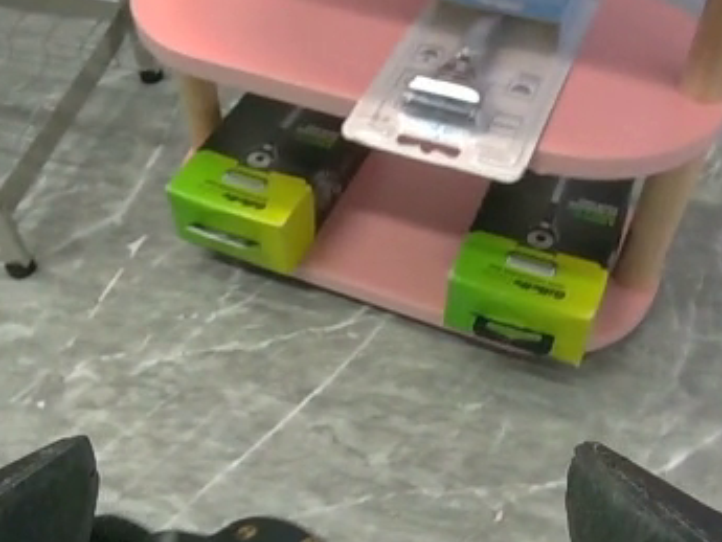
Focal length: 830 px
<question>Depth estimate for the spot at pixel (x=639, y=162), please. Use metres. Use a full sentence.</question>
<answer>The estimated depth of the spot at pixel (x=639, y=162) from the camera is 0.456 m.</answer>
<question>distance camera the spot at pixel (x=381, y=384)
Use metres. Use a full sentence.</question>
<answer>Looking through the camera, the spot at pixel (x=381, y=384) is about 0.588 m away.</answer>
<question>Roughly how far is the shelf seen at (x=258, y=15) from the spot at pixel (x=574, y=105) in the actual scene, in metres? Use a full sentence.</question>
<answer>The shelf seen at (x=258, y=15) and the spot at pixel (x=574, y=105) sit about 0.211 m from each other.</answer>
